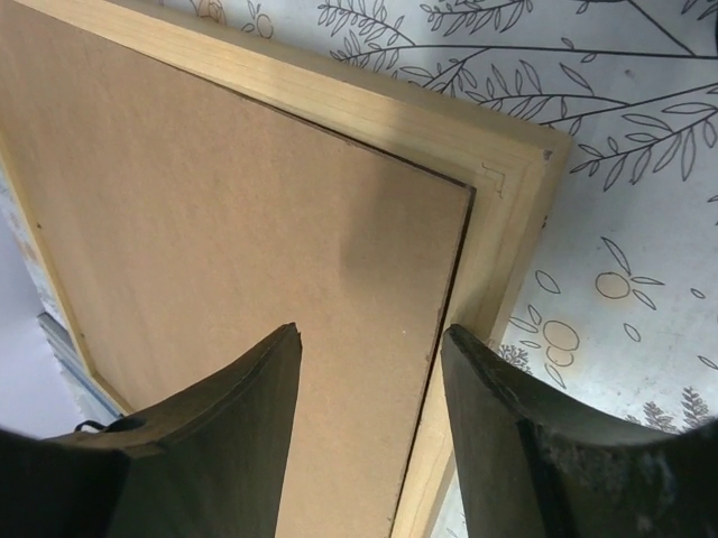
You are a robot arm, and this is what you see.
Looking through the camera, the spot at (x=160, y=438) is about 0.06 m away.
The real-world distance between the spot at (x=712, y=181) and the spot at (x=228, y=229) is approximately 0.17 m.
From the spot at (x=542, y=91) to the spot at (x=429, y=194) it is 0.04 m.
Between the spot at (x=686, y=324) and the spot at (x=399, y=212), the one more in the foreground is the spot at (x=686, y=324).
